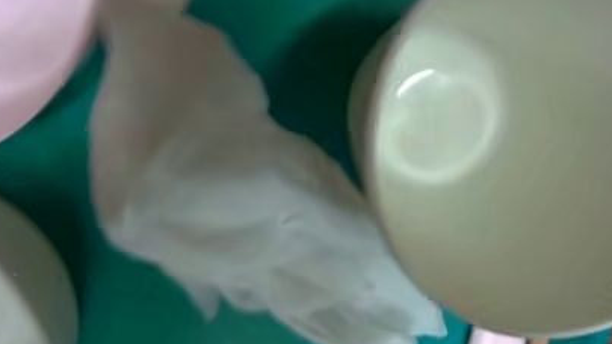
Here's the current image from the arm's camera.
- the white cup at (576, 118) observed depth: 132 mm.
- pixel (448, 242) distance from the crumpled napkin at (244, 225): 59 mm.
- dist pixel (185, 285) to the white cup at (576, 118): 138 mm.
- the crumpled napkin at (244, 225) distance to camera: 146 mm.
